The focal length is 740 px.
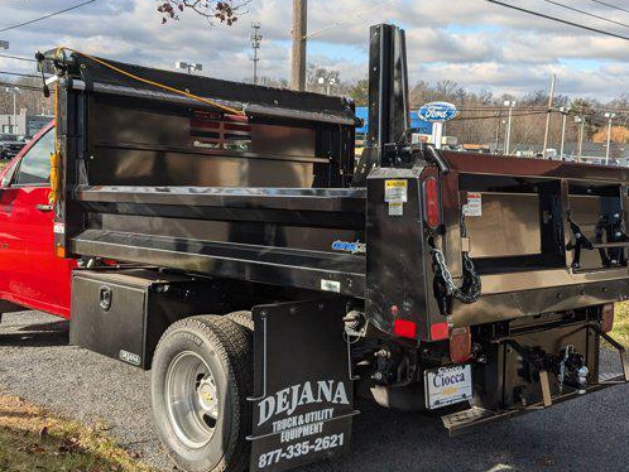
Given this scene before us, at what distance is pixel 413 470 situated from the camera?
441cm

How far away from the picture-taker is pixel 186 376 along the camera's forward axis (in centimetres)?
437

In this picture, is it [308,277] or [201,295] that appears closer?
[308,277]

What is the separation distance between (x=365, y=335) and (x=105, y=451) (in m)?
1.77

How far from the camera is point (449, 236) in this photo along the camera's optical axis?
3201 millimetres

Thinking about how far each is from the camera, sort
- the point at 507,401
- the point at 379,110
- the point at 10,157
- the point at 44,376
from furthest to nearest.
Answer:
the point at 10,157 > the point at 44,376 > the point at 507,401 > the point at 379,110

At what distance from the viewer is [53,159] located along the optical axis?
5223 mm

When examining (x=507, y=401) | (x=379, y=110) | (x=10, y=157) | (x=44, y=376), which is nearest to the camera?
(x=379, y=110)

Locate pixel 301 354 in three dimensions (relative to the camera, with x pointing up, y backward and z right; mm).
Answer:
(-622, -3915, -70)

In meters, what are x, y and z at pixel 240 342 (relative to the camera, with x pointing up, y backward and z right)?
(-0.57, -3.98, -0.39)

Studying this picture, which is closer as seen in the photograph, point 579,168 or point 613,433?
point 579,168

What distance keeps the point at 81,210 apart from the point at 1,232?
1.60 meters

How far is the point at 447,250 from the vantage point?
10.4 feet

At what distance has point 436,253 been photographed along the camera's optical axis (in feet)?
10.3

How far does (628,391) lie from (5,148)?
4624 cm

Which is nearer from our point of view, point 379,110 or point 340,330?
point 379,110

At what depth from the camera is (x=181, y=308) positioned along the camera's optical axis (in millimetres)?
4594

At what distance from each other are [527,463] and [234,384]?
1.95 metres

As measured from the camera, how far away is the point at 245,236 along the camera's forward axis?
160 inches

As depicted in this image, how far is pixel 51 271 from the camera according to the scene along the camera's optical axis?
586cm

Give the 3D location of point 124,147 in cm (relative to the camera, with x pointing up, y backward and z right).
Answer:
(66, -548, -140)

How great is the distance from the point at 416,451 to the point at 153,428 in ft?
5.66

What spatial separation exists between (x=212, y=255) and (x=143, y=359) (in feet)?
2.84
